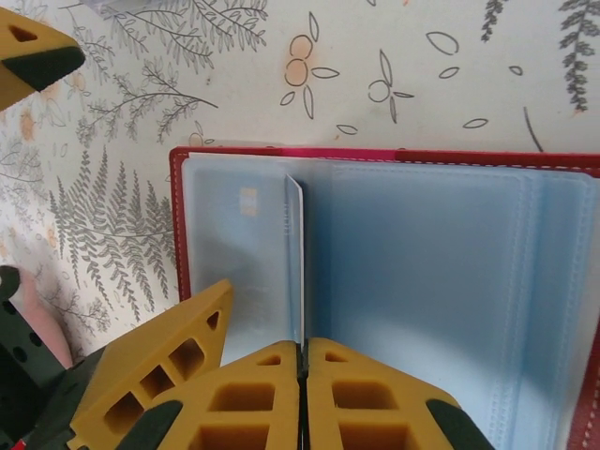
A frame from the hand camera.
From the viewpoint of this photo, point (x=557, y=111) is 0.087 metres away.
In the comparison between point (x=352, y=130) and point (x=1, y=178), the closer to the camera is point (x=352, y=130).
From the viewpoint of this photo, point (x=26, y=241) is 0.301 metres away.
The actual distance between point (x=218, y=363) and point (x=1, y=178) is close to 0.298 metres.
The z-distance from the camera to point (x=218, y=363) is 0.130 metres.
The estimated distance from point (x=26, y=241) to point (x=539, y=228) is 0.354 metres.
